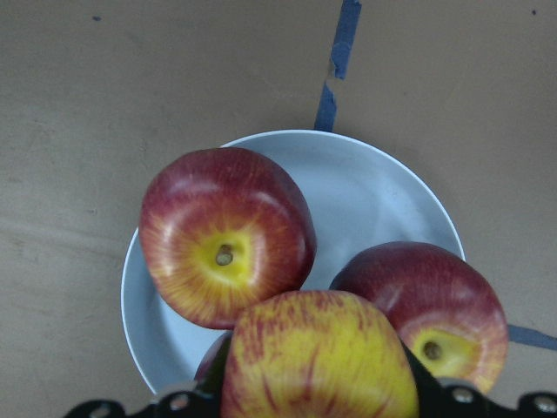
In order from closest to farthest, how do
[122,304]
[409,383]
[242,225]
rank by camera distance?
[409,383] → [242,225] → [122,304]

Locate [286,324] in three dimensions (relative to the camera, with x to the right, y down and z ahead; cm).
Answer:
(0.2, 3.4, 11.9)

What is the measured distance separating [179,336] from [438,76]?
200mm

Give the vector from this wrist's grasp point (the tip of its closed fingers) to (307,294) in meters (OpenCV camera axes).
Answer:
(-0.003, -0.030, -0.027)

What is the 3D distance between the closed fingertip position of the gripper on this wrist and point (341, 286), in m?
0.04

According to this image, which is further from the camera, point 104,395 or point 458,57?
point 104,395

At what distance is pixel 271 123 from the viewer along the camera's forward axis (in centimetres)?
21.6

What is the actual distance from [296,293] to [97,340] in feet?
0.52

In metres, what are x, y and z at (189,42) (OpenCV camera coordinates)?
(-0.047, -0.087, 0.208)

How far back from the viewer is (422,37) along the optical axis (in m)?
0.21

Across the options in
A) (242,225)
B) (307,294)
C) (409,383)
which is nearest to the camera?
(409,383)

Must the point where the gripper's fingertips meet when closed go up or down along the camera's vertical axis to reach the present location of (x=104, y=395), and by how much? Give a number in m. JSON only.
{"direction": "down", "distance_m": 0.053}

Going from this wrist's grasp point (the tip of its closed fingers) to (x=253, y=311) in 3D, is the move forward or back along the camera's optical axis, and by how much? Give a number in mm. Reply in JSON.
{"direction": "back", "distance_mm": 29}

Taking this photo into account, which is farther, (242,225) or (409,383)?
(242,225)

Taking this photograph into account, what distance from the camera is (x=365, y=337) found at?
11.5cm

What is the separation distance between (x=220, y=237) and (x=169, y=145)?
0.09 m

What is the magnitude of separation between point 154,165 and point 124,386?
133 millimetres

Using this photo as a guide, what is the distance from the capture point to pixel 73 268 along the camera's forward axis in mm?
228

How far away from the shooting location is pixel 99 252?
22.7 cm

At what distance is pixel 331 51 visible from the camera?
0.21 meters

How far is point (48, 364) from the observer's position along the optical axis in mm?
238

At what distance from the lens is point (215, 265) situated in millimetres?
157

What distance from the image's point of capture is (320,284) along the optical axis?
0.732 ft

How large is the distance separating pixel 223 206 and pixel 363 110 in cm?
10.4

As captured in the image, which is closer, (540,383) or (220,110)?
(220,110)

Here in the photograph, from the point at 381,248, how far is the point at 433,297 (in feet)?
0.12

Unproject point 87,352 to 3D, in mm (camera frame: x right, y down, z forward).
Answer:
(-113, 83, 237)
